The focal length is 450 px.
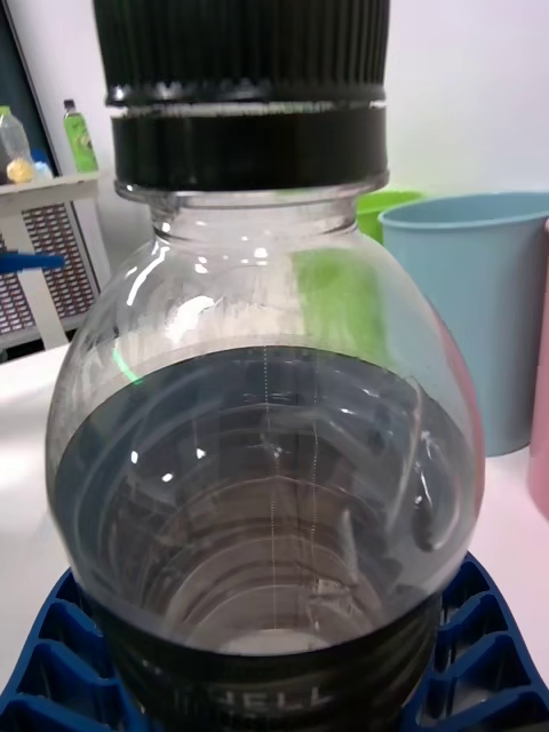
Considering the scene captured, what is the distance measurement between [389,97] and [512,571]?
0.518 meters

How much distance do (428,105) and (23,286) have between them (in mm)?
1270

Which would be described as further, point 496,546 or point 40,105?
point 40,105

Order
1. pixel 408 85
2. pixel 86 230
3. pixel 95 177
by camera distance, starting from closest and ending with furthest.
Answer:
1. pixel 408 85
2. pixel 95 177
3. pixel 86 230

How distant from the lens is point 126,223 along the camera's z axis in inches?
75.91

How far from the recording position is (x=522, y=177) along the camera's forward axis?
43.1cm

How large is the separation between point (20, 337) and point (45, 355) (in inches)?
100.89

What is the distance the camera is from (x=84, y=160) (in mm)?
1387

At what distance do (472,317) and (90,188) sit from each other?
1375 millimetres

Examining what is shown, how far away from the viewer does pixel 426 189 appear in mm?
533

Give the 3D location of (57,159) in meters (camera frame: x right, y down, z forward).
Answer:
(-1.095, -1.086, 2.299)

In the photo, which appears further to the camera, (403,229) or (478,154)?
(478,154)

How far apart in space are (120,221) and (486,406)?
196.1cm

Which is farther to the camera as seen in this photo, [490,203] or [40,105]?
[40,105]

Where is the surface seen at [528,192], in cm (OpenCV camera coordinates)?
(24.7, -16.8, 42.3)

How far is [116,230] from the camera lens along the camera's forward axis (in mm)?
2146

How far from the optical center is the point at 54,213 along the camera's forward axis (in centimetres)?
290.0

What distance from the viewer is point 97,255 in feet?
9.637

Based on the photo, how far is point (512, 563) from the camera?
32.1cm

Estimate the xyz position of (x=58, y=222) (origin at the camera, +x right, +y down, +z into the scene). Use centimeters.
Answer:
(-138.6, -96.7, 293.3)

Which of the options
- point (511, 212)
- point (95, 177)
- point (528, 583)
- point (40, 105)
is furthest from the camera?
point (40, 105)

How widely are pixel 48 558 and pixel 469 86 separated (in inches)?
23.68

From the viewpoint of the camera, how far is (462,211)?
455 millimetres
